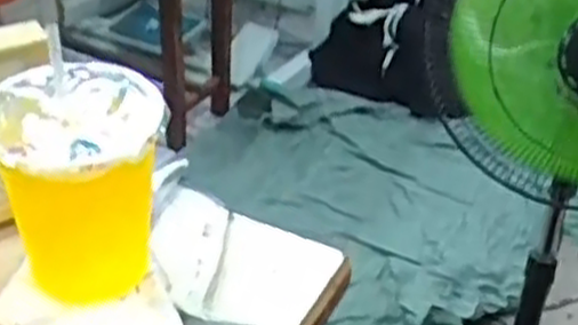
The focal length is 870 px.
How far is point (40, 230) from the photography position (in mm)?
614

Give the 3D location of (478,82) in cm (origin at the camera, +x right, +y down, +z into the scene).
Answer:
(24.0, -10.1, 109.7)

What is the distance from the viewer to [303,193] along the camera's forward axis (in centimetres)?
201.0

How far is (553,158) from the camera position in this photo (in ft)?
3.360

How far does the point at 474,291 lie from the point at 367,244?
27.4cm

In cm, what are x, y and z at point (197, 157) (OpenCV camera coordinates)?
(-23.8, -1.3, 228.2)

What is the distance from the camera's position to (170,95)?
2.058m

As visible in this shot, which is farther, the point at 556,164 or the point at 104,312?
the point at 556,164

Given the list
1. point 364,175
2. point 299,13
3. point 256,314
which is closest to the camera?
point 256,314

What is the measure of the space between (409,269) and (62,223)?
124.6cm

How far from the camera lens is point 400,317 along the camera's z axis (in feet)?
5.006

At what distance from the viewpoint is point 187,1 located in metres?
2.778

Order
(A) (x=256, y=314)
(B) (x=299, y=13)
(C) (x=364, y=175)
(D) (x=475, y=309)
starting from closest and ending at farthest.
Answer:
(A) (x=256, y=314) → (D) (x=475, y=309) → (C) (x=364, y=175) → (B) (x=299, y=13)

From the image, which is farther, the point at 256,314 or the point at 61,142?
the point at 256,314

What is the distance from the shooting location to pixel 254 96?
92.25 inches

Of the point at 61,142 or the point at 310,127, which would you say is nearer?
the point at 61,142

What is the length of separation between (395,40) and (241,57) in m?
0.474

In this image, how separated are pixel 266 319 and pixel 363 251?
1242mm

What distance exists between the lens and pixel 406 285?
1730 mm

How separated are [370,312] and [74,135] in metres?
1.140

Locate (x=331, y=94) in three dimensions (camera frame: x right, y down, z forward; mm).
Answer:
(114, -180, 2307)

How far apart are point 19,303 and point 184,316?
11.4 centimetres

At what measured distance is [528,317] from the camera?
1348 mm
